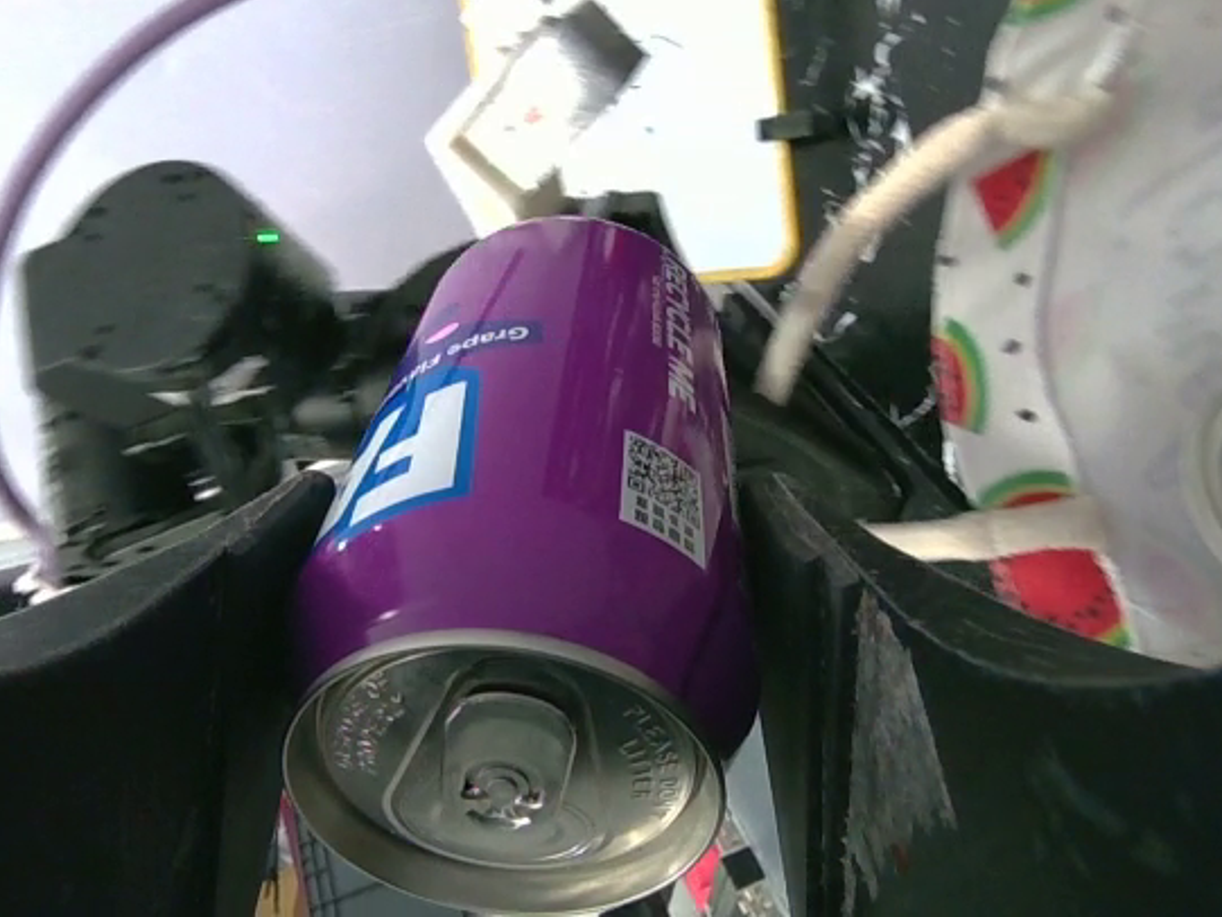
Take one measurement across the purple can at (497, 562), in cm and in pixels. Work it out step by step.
Actual size ~ 5.5 cm
Opposite edges: (315, 552), (739, 577)
Apparent size = sqrt((739 - 315)**2 + (577 - 552)**2) = 425 px
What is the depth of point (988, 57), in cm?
36.6
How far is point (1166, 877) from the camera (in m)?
0.05
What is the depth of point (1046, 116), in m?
0.19
